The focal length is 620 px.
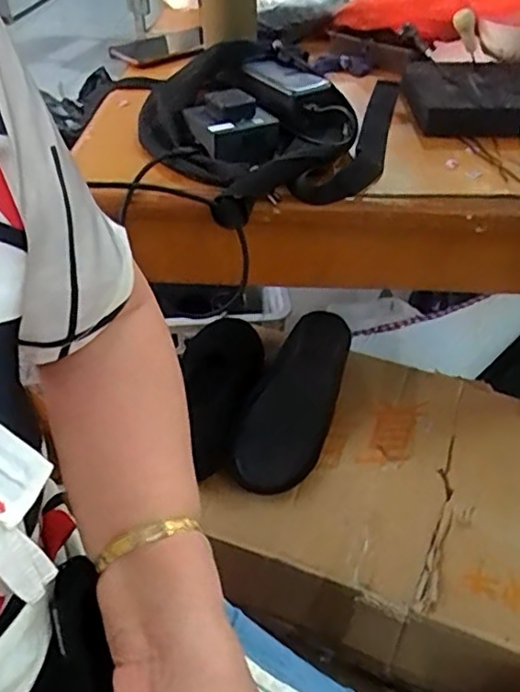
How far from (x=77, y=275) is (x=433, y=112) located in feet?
1.568

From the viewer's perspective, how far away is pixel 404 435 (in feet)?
2.284

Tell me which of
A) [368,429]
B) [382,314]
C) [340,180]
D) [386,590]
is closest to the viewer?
[340,180]

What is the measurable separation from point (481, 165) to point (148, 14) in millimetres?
2143

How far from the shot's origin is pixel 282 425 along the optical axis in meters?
0.699

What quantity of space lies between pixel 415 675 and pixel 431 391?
30.7 cm

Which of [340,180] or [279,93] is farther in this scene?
[279,93]

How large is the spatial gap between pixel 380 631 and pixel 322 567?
87mm

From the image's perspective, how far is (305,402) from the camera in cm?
71.6

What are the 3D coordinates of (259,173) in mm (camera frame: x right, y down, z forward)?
(-1, -158, 563)

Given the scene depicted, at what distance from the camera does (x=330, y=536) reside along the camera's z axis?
0.632 m

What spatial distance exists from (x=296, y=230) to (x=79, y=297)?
0.291 m

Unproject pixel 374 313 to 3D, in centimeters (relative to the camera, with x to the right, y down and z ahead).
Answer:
(22.9, -6.6, 122.8)

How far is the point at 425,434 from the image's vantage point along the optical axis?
0.698 metres

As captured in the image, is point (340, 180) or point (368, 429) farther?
point (368, 429)

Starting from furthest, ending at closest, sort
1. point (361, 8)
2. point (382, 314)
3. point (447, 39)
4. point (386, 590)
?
point (382, 314), point (361, 8), point (447, 39), point (386, 590)

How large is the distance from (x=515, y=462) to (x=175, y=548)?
18.60 inches

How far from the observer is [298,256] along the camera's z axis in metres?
0.595

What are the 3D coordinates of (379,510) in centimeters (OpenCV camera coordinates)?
(12.3, 16.9, 64.1)

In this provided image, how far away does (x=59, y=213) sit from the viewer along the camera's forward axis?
29.7cm

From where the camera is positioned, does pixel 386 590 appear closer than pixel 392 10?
Yes

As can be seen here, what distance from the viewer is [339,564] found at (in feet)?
2.028

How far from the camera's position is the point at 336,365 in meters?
0.738
